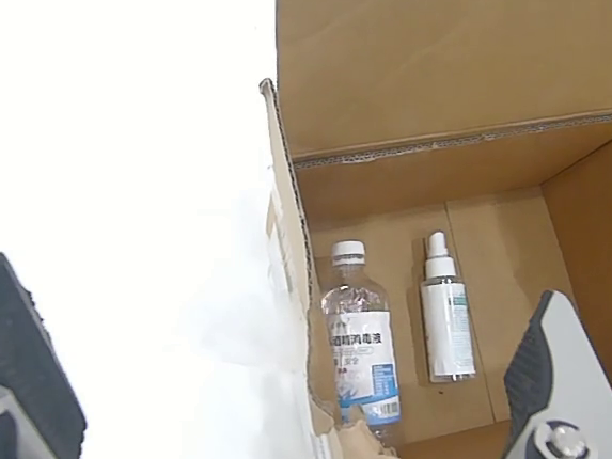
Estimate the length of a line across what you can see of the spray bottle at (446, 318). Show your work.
Actual size ~ 14.0 cm
Edge pixels: (437, 231), (454, 381)
Size in pixels = sqrt((454 - 437)**2 + (381 - 231)**2) = 151 px
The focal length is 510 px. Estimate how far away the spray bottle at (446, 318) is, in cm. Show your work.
Depth = focal length * actual size / size in pixels = 510 * 14.0 / 151 = 47.3 cm
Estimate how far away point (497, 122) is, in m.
0.359
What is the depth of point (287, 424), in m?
0.470
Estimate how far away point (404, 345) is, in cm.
48.7
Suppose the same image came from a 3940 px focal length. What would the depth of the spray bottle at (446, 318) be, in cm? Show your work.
Depth = focal length * actual size / size in pixels = 3940 * 14.0 / 151 = 365.3 cm
